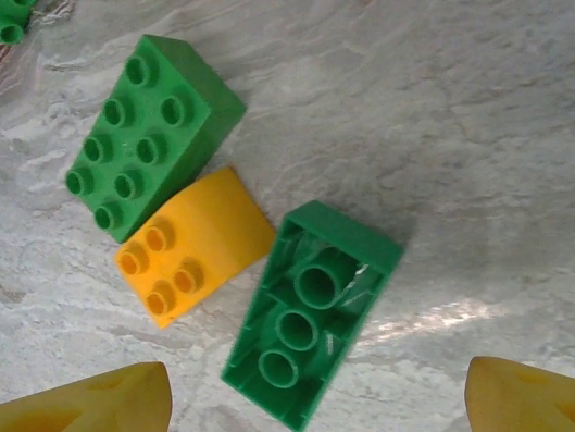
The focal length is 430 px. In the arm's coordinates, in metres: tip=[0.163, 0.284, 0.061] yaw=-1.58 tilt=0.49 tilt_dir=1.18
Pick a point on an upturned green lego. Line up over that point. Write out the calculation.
Upturned green lego: at (311, 313)
Going straight down, the gripper lands at: (362, 326)
Offset right in the image: about -0.014 m
Offset up in the image: about 0.002 m
Image right, in the arm's axes = (cos(yaw), sin(yaw)) = (cos(-1.58), sin(-1.58)) = (-0.009, -1.000)
Image up, in the arm's axes = (-sin(yaw), cos(yaw)) = (1.000, -0.009)
Move = offset right * image right + offset up * image up = -0.014 * (-0.009, -1.000) + 0.002 * (1.000, -0.009) = (0.002, 0.014) m
Target = tip + move = (0.163, 0.284) + (0.002, 0.014) = (0.165, 0.298) m
Length of the move = sqrt(0.002^2 + 0.014^2) = 0.014 m
Lined up to begin with (within 0.02 m)? 0.014 < 0.02, so yes
